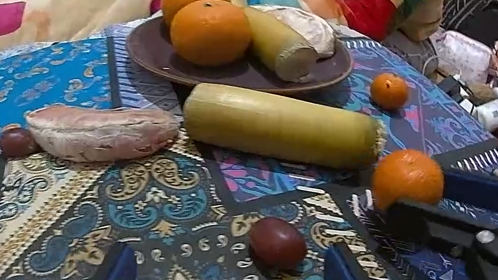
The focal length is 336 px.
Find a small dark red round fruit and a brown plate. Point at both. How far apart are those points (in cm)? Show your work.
Small dark red round fruit: at (277, 240), depth: about 13.3 cm
Brown plate: at (208, 71), depth: about 25.5 cm
Gap across the image: about 10.9 cm
Depth gap = 25.5 - 13.3 = 12.2 cm
Total distance = sqrt(gap across the image^2 + depth gap^2) = sqrt(10.9^2 + 12.2^2) = 16.4 cm
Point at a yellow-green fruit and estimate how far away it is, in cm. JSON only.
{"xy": [278, 49], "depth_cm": 23.3}
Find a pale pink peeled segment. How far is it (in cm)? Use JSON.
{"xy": [102, 140], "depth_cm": 16.8}
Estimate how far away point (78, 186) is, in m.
0.163
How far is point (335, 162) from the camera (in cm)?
17.8
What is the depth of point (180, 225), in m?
0.151
